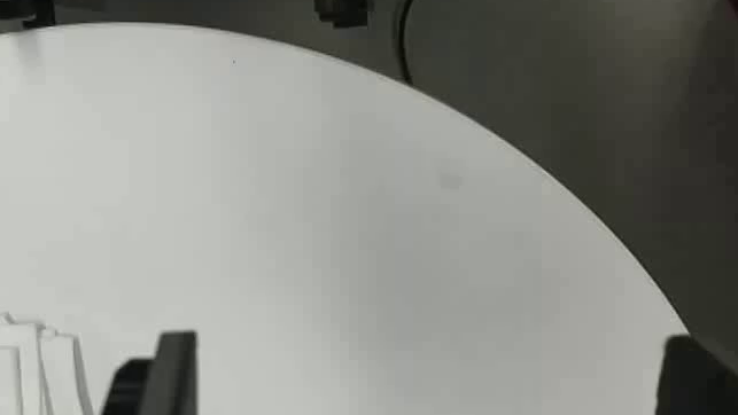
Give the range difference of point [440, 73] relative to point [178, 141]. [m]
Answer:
0.722m
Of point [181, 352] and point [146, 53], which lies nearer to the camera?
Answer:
point [181, 352]
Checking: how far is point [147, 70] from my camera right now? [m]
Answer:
0.536m
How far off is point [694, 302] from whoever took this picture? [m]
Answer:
1.342m
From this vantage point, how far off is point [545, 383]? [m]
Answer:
0.587m
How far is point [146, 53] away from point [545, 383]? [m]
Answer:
0.346m
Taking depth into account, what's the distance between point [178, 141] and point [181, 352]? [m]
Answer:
0.419m
